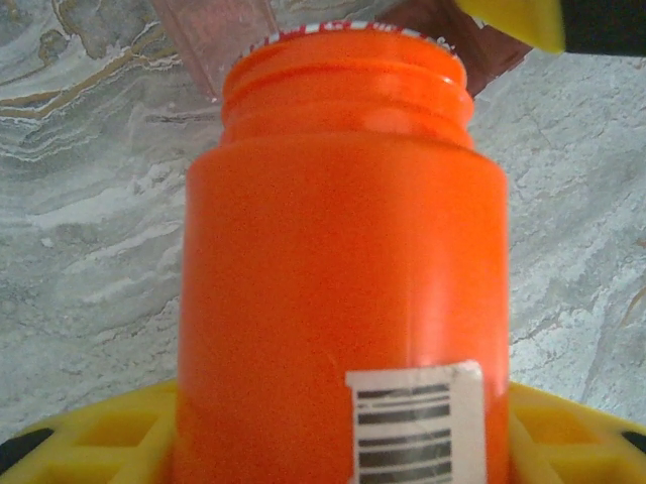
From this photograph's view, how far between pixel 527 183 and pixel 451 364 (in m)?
0.137

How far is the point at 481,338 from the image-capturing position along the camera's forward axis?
0.187 feet

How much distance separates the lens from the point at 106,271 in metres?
0.113

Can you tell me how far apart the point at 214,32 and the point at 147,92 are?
0.036 metres

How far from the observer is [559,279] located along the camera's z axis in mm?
167

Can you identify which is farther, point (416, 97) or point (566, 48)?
point (566, 48)

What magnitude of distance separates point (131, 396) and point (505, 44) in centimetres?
14.8

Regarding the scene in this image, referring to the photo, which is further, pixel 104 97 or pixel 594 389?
pixel 594 389

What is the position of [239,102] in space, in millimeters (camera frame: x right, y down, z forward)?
(-15, -23, 65)

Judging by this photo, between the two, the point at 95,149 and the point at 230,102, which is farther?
the point at 95,149

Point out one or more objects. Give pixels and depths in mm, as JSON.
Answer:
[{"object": "barcode label", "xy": [416, 429], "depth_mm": 51}]

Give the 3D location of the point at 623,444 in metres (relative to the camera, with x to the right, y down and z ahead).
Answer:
(0.043, 0.029, 0.057)

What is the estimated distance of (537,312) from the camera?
0.162m

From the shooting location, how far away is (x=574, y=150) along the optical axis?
0.577ft

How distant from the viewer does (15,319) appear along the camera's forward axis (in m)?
0.105

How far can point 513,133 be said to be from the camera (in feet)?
0.543

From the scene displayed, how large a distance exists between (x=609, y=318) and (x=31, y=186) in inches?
8.80

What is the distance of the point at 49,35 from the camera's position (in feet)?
0.371
